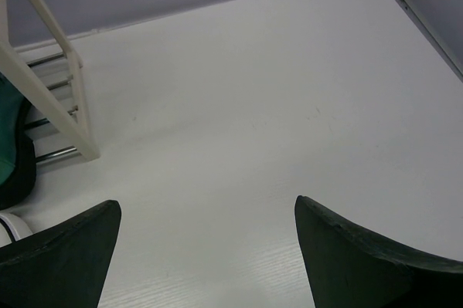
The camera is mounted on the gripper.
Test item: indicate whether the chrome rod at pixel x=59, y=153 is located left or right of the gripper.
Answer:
left
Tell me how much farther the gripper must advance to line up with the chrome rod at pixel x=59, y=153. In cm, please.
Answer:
18.1
